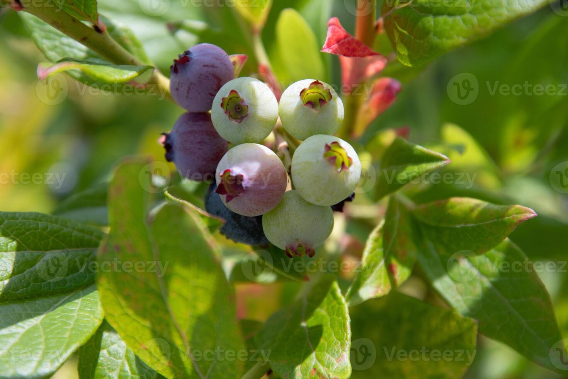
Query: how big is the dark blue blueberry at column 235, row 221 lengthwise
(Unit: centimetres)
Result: 1.3
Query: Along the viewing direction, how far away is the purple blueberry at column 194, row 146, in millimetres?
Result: 128
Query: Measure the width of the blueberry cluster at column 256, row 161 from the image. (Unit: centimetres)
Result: 3.9
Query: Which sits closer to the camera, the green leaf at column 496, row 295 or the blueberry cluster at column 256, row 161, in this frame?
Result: blueberry cluster
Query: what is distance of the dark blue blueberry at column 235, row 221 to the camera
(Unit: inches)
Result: 5.0
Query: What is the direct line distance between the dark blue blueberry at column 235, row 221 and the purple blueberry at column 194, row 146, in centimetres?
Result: 1.5
